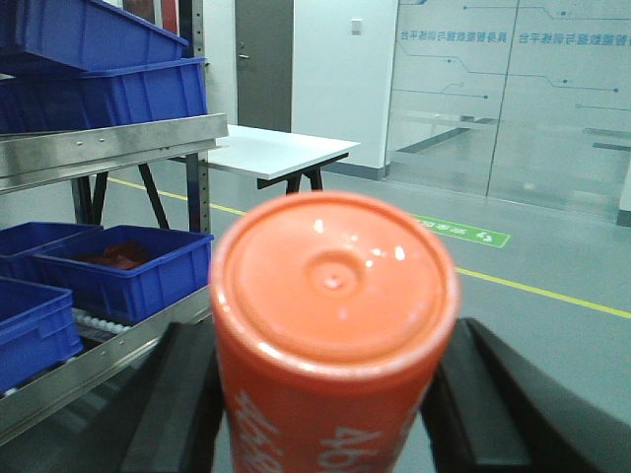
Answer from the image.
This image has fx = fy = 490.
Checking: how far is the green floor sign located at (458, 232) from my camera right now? 3.12 m
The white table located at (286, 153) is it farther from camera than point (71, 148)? yes
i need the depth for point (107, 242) 1.69 m
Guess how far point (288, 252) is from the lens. 0.09 m
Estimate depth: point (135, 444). 0.07 m
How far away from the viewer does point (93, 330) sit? 1.33 m
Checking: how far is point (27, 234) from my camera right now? 1.58 m
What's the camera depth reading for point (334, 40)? 4.11 m
